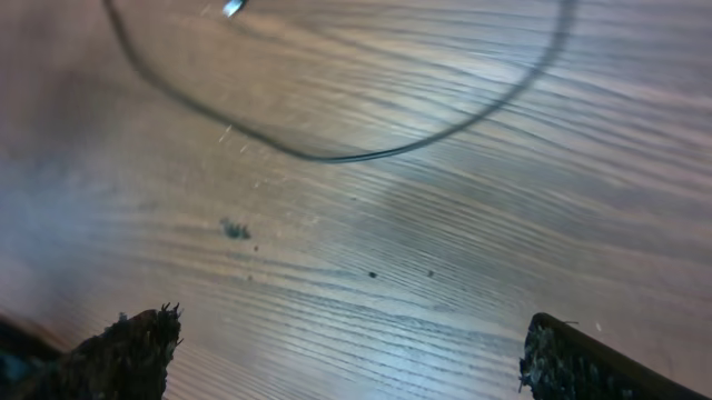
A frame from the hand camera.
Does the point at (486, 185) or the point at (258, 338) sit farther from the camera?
The point at (258, 338) is deeper.

